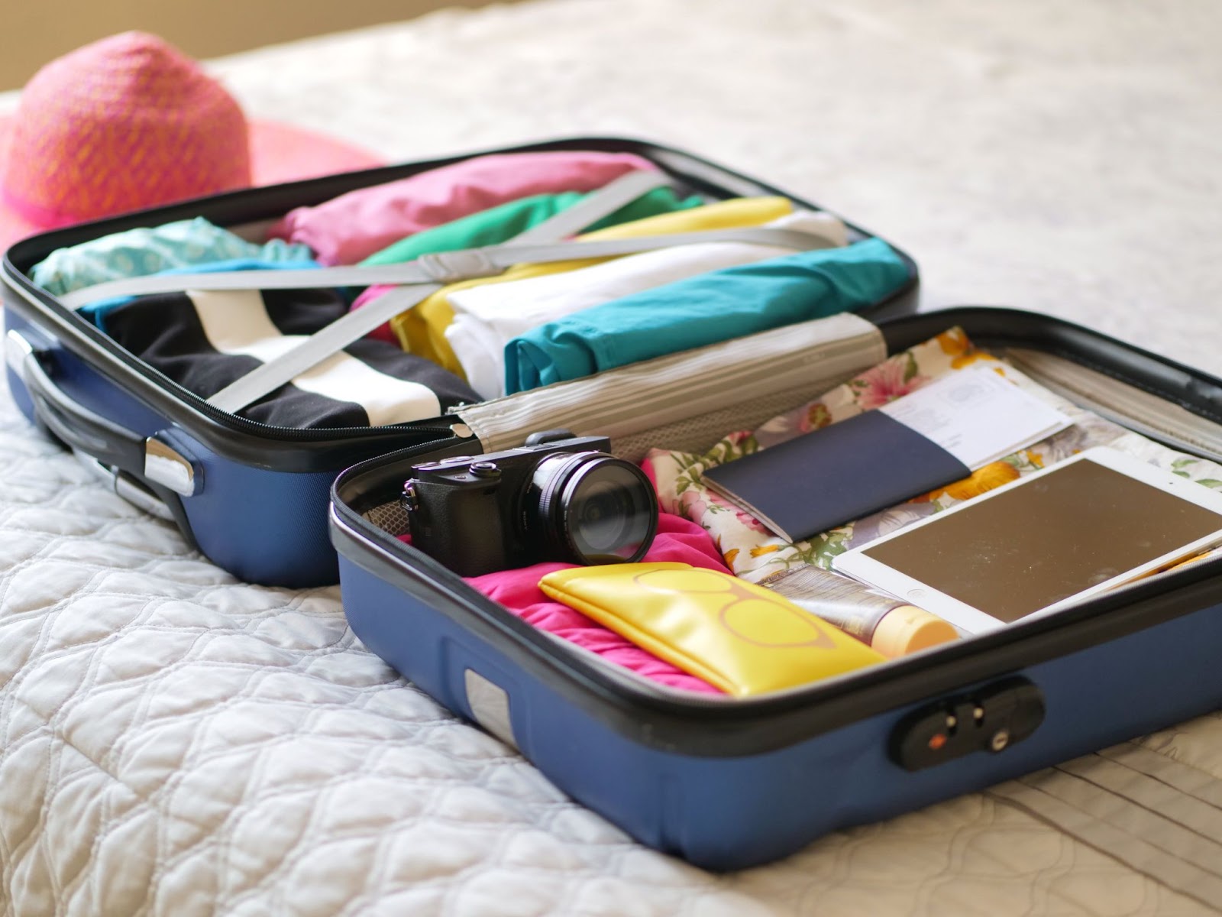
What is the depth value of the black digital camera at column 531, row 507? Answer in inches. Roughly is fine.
Maybe 41 in.
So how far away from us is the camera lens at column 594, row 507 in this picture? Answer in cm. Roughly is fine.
104 cm or so.
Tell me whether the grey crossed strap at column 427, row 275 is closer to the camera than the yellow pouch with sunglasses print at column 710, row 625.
Nope
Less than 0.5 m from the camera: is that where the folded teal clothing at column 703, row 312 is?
Nope
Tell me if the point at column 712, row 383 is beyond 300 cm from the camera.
Nope
